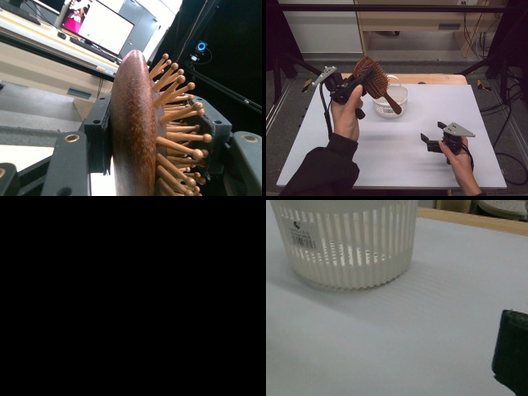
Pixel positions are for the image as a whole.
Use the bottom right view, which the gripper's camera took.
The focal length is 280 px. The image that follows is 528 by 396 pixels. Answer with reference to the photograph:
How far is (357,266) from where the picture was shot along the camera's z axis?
10.27 inches

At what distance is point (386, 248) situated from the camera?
264 millimetres

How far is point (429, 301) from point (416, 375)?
87 mm

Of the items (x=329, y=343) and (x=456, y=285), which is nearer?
(x=329, y=343)

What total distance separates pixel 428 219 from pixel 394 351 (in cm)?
27.0

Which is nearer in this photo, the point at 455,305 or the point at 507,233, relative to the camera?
the point at 455,305

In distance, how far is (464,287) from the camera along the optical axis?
11.29 inches

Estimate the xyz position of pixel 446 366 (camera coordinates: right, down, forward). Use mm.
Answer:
(35, 50, 207)

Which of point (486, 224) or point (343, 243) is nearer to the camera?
point (343, 243)

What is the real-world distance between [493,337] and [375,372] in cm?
9.9

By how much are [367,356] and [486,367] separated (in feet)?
0.28

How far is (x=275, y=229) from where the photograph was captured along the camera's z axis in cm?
41.2

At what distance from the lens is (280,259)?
333mm

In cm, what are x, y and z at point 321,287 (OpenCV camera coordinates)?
(-8.0, -1.1, 28.3)

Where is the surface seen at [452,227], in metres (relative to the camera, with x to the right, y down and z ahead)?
(0.075, -0.098, 0.404)

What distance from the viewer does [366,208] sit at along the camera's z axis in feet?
0.75

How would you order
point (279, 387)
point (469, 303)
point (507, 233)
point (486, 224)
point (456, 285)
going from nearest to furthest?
point (279, 387) < point (469, 303) < point (456, 285) < point (507, 233) < point (486, 224)

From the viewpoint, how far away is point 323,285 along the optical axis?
28.0cm

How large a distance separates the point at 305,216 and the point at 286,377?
0.13m

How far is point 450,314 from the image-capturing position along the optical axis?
0.831 feet

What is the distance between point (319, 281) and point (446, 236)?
0.621ft

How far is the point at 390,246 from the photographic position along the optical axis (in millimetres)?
266

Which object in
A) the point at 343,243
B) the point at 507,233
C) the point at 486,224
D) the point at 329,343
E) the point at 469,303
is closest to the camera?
the point at 329,343
